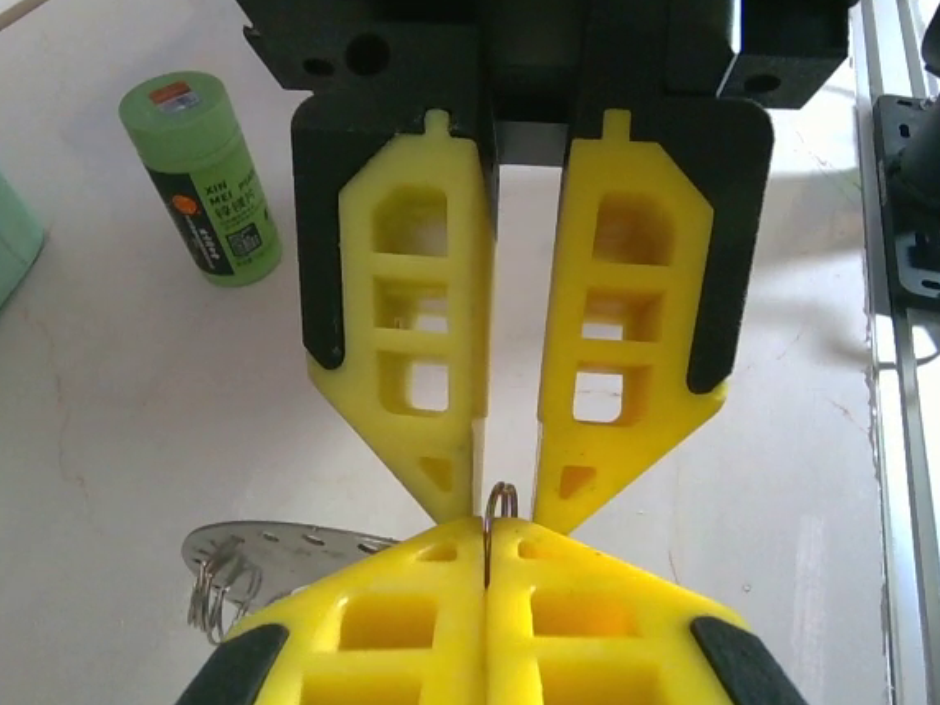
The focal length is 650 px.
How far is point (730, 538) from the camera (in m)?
0.274
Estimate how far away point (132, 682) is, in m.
0.243
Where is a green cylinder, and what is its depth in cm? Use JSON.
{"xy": [179, 120], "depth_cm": 29.1}
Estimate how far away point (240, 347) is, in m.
0.341
